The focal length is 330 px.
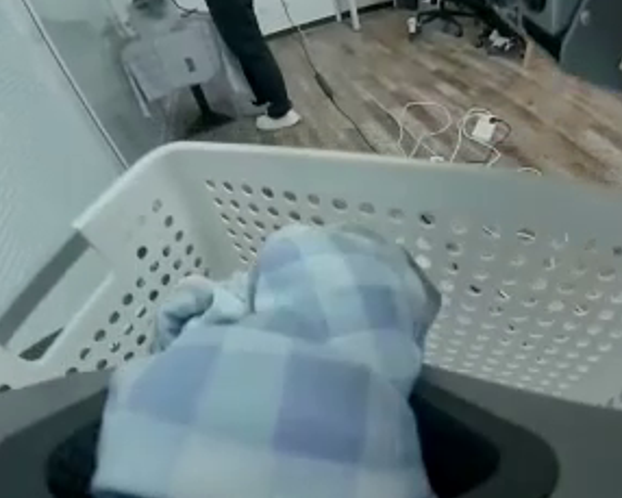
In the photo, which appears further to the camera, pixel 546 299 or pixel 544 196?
pixel 546 299

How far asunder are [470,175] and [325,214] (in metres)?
0.089

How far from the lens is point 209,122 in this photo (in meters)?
2.244

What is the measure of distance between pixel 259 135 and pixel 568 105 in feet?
6.196

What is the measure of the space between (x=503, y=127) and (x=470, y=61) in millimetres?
845

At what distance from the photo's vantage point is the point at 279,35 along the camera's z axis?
124.36 inches

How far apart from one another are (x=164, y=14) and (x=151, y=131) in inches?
29.18

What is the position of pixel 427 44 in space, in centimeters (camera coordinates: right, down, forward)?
(99.3, -164.7, 234.6)

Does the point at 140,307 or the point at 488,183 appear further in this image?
the point at 140,307

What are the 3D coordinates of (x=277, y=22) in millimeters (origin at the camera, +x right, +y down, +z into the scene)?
(-321, -2424, 3028)

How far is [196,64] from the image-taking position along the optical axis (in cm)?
170.4

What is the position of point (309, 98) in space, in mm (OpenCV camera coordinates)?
(6, -1060, 2178)

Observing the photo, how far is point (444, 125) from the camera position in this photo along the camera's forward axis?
1.682 meters

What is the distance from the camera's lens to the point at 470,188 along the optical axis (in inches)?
5.87

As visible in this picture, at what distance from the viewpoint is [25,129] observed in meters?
0.718

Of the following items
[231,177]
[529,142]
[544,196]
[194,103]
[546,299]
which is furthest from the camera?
[194,103]

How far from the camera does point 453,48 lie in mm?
2219

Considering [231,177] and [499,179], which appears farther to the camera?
[231,177]

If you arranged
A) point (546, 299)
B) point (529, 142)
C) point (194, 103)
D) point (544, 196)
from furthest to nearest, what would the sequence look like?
point (194, 103), point (529, 142), point (546, 299), point (544, 196)

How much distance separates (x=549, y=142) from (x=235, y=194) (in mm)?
1798

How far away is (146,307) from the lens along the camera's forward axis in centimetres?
22.4

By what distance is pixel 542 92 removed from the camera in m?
1.672

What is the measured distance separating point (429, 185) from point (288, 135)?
6.289 feet
